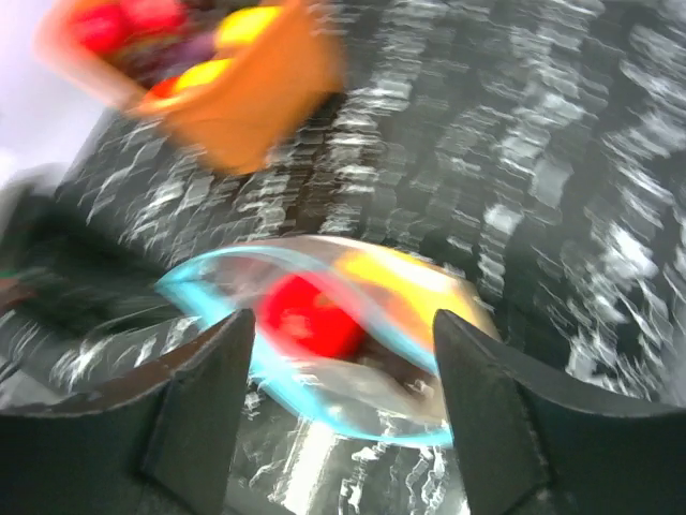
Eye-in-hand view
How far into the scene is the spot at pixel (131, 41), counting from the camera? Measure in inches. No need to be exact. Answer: 22
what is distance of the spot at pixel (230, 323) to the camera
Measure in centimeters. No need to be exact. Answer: 13
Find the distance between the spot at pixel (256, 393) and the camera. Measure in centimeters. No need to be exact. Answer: 47
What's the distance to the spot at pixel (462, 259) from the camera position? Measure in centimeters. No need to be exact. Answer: 45
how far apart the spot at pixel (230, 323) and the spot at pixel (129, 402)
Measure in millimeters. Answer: 59
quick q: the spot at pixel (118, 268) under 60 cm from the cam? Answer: Yes.
